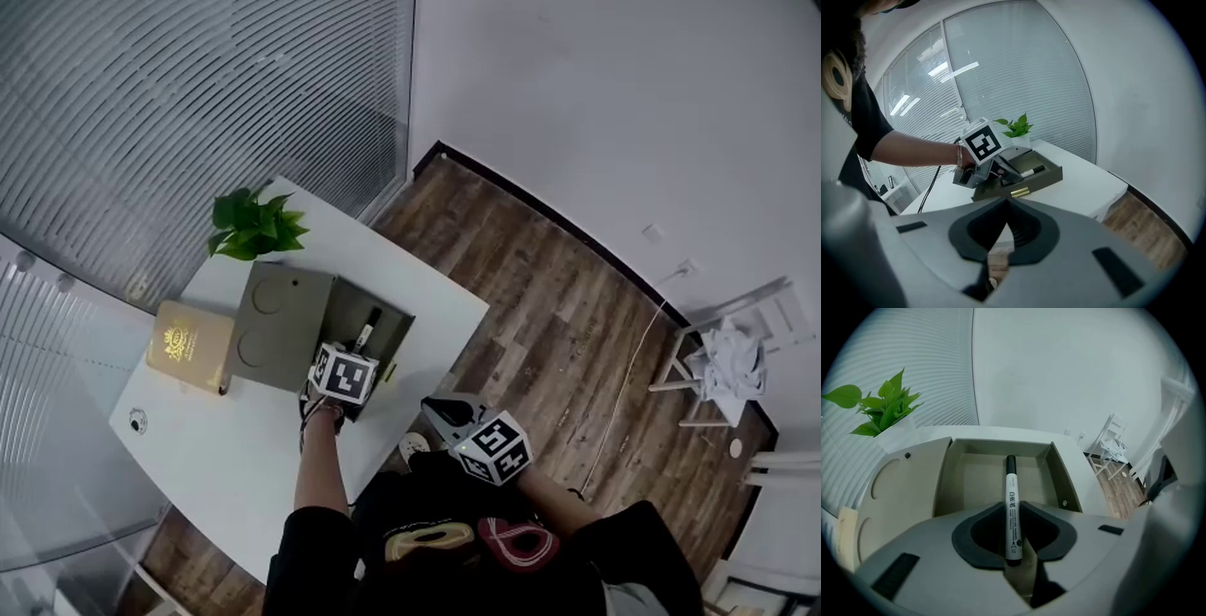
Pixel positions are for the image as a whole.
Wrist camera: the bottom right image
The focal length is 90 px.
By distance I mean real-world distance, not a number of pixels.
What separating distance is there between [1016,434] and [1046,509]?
20.1cm

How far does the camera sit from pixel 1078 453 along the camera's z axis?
20.2 cm

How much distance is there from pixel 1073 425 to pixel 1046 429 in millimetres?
373

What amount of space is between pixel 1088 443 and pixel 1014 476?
1.670 m

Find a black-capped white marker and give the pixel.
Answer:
[1011,489]

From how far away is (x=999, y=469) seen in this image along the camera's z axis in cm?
14.9

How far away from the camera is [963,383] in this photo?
0.505 metres

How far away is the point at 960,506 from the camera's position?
10.3cm

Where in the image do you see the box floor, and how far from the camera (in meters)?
[971,480], 0.131 meters

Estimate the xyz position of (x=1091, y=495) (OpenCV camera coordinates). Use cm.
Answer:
(13.8, 6.1, 12.5)

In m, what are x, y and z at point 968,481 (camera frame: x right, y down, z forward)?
(-0.069, 0.031, 0.130)

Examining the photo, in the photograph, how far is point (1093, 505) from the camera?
113mm

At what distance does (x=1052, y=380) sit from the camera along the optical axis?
25.70 inches

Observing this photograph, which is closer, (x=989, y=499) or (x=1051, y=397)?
(x=989, y=499)

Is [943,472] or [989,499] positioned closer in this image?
[943,472]

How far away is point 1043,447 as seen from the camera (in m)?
0.157

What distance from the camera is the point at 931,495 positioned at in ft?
0.219

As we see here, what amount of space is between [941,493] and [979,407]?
37.83 inches
